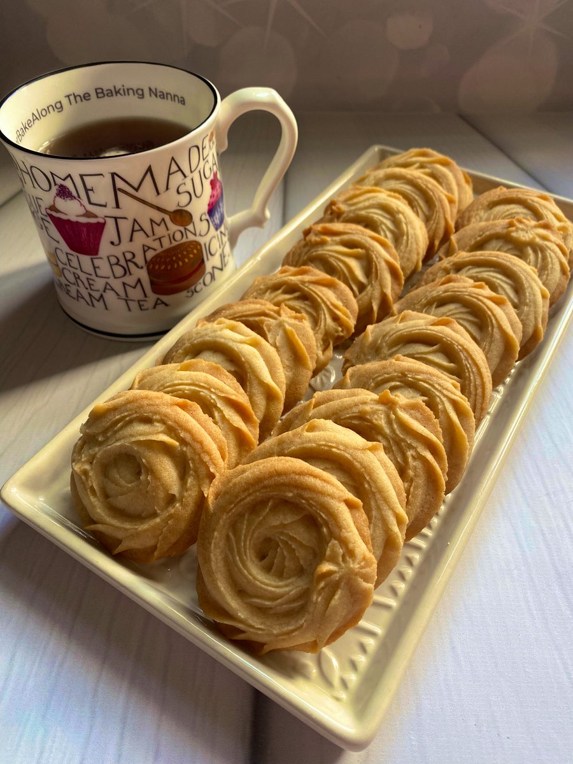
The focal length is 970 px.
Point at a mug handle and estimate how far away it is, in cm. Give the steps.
Position in the image: (277, 161)
Edge pixels: (232, 248), (260, 88)
Size in pixels = √((260 − 232)² + (248 − 88)²) = 162 px
Real size ≈ 7.0 cm
Distance = focal length × real size ÷ size in pixels = 970 × 7.0 ÷ 162 = 41.9 cm
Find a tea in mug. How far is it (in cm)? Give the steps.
Position in the image: (115, 137)
Edge pixels: (39, 149), (190, 127)
Size in pixels = √((190 − 39)² + (149 − 127)²) = 153 px
Real size ≈ 6.5 cm
Distance = focal length × real size ÷ size in pixels = 970 × 6.5 ÷ 153 = 41.2 cm
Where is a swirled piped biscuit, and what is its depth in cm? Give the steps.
Position in the image: (284, 555)
Edge pixels: (258, 461), (310, 652)
Size in pixels = √((310 − 258)² + (652 − 461)²) = 198 px
Real size ≈ 6.3 cm
Distance = focal length × real size ÷ size in pixels = 970 × 6.3 ÷ 198 = 30.9 cm
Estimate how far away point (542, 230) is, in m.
0.413
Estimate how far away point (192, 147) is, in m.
0.375
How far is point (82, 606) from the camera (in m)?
0.338
